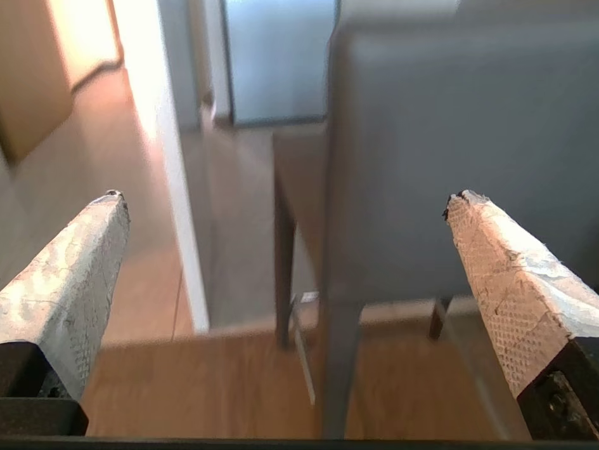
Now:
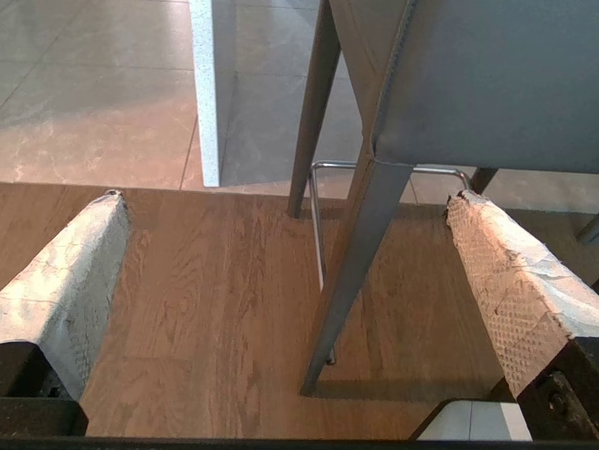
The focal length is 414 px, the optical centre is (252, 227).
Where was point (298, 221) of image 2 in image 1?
[287, 353]
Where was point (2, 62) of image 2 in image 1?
[1, 239]
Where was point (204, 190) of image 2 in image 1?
[196, 336]
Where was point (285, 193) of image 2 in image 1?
[272, 327]
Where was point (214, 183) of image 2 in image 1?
[204, 327]
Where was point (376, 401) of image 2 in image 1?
out of view
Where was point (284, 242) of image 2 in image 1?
[277, 377]
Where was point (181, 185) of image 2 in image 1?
[173, 334]
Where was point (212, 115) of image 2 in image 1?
[195, 268]
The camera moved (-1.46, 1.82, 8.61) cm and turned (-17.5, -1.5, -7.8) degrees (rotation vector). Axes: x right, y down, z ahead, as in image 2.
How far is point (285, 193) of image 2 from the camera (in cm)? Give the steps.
In image 1: (272, 327)
Lens distortion: small
Corrected for the turn = (272, 327) rotated by (17.5, 1.5, 7.8) degrees = (277, 202)
Shift in y = 202 - 193 = 9 px, too small to triangulate
Depth ~ 102.8 cm
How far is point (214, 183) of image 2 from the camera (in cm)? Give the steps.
In image 1: (204, 327)
Lens distortion: small
Corrected for the turn = (204, 327) rotated by (17.5, 1.5, 7.8) degrees = (212, 192)
Shift in y = 192 - 183 = 9 px, too small to triangulate
Depth ~ 101.6 cm
